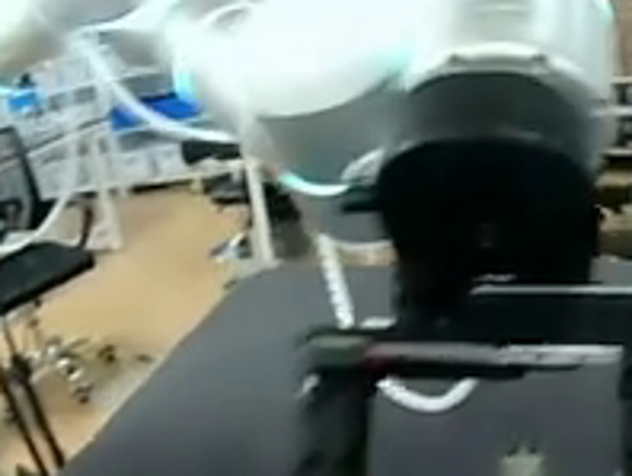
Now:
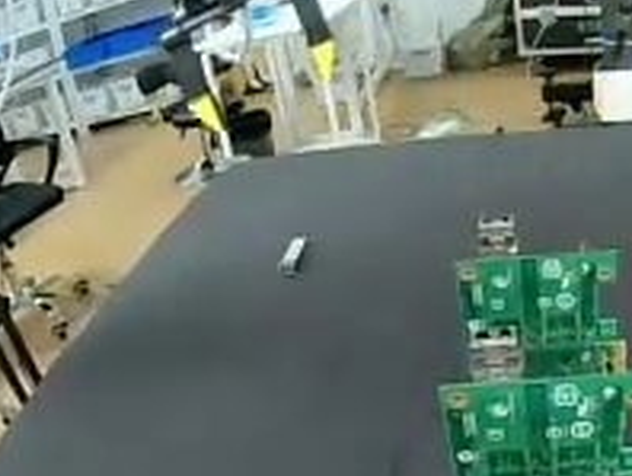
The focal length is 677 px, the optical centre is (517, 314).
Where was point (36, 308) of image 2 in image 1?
[60, 369]
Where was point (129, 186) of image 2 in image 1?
[163, 254]
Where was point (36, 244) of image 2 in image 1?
[64, 305]
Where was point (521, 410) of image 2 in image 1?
moved
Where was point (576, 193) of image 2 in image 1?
hidden
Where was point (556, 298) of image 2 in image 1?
out of view
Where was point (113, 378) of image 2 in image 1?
out of view
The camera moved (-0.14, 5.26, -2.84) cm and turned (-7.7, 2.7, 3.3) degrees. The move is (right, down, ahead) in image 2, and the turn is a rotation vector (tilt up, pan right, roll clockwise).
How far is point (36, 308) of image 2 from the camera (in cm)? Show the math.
In image 1: (60, 369)
Lens distortion: too large to triangulate
Depth: about 201.1 cm
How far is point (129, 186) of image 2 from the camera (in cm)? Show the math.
In image 1: (163, 254)
Lens distortion: too large to triangulate
Depth: about 301.7 cm
